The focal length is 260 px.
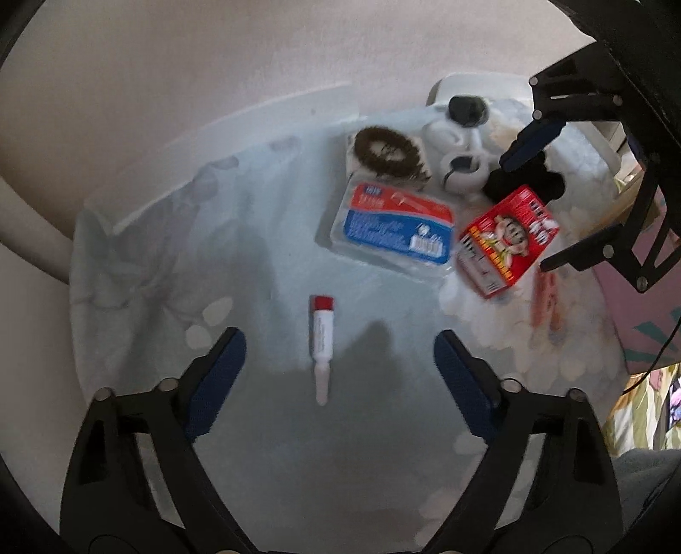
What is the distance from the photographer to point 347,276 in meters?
0.153

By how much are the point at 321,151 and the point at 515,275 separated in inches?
6.42

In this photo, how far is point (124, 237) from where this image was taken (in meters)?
0.162

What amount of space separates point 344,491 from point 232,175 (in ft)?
0.738

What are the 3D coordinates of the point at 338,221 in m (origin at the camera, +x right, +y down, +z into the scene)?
(-0.001, -0.027, 0.155)

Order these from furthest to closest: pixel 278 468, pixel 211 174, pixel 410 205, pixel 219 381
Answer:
1. pixel 211 174
2. pixel 410 205
3. pixel 278 468
4. pixel 219 381

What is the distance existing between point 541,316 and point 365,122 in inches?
8.34

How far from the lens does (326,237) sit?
163 millimetres

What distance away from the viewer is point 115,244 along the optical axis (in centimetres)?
15.9

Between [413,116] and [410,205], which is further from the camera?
[413,116]

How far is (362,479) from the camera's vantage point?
0.357 feet

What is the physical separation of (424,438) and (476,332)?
70 mm

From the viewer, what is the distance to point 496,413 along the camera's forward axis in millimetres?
61

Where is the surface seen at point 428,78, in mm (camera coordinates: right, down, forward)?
(88, -188, 201)

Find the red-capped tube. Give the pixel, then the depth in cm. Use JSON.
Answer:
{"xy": [321, 341], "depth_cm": 13.7}

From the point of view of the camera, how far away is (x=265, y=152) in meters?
0.189

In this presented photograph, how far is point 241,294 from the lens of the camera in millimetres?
147
